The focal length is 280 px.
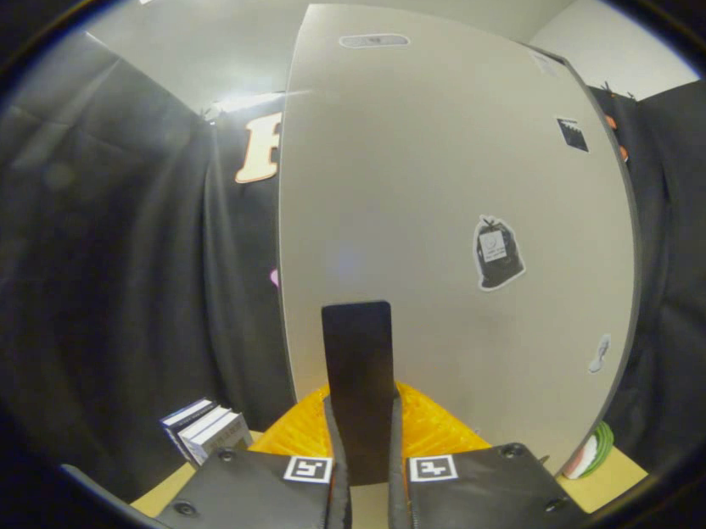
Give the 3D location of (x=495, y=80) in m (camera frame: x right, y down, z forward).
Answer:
(0.124, -0.194, 0.171)

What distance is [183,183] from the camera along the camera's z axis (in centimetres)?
61.7

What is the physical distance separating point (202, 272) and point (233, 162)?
0.406m

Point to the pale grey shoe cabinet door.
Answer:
(435, 193)

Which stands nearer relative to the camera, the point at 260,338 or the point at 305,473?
the point at 305,473

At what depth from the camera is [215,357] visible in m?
0.600

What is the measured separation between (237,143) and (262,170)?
171mm

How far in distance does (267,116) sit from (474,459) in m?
1.048

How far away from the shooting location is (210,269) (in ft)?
2.098

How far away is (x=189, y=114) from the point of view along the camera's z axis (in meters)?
0.629

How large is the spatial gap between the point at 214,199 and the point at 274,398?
24.46 inches

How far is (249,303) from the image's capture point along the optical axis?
650 mm

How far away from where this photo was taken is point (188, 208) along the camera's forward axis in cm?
63.0

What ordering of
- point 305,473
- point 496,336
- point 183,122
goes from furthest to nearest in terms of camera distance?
1. point 183,122
2. point 496,336
3. point 305,473

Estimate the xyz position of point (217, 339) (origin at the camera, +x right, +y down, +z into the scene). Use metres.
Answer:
(-0.337, 0.208, 0.607)

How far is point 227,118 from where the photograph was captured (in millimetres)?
807

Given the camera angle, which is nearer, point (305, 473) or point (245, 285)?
point (305, 473)

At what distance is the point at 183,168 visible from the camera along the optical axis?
0.619m
